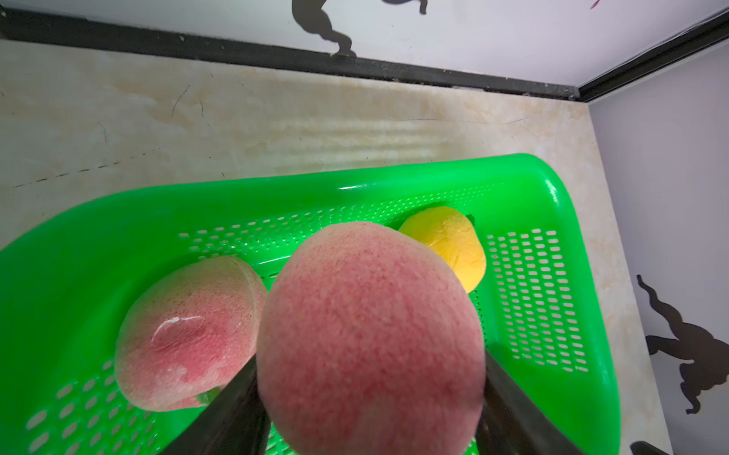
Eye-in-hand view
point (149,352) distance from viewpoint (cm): 10.6
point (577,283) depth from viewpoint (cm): 23.6
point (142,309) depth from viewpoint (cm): 11.2
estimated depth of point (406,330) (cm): 6.7
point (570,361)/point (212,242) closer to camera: point (212,242)
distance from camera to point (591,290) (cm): 23.6
